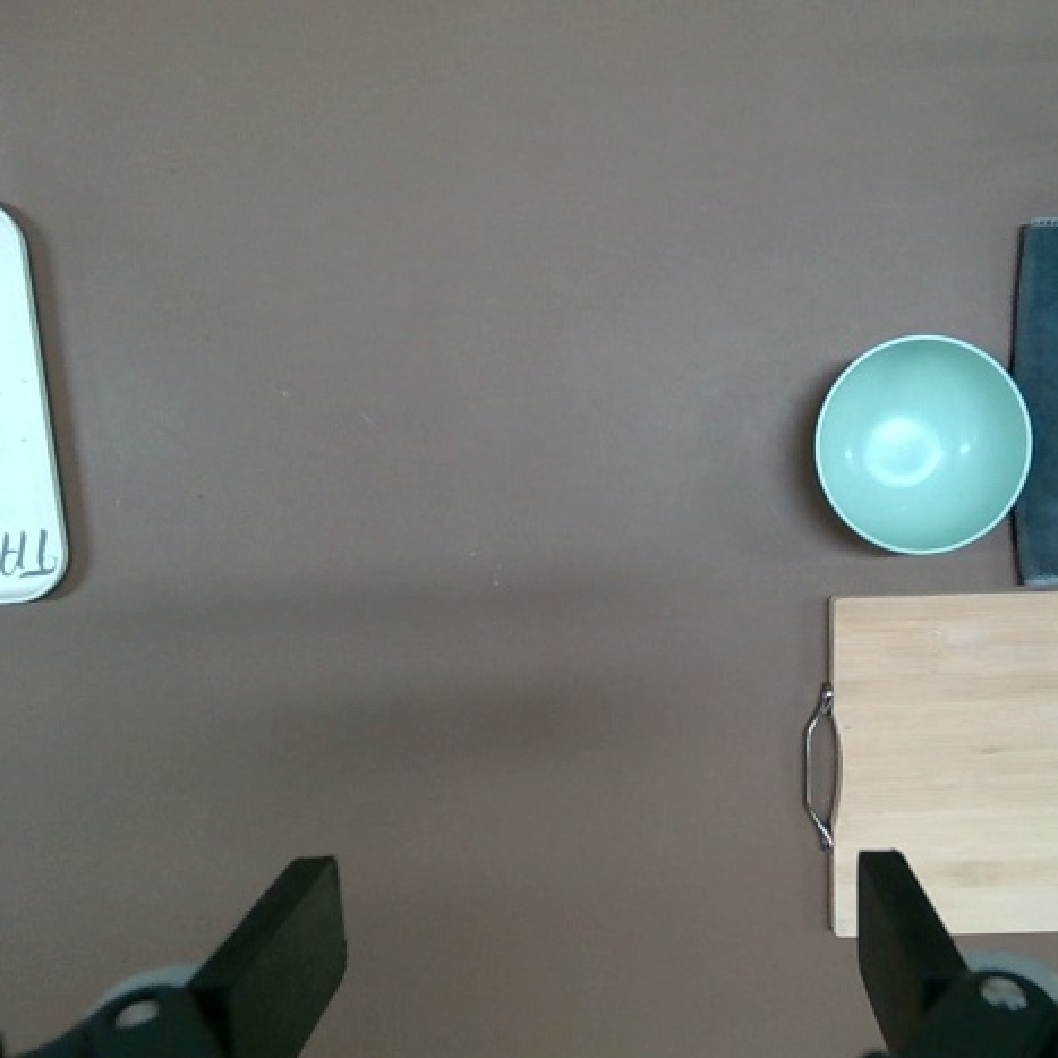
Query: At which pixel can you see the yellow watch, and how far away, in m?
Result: No yellow watch in view.
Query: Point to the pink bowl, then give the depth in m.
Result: No pink bowl visible.
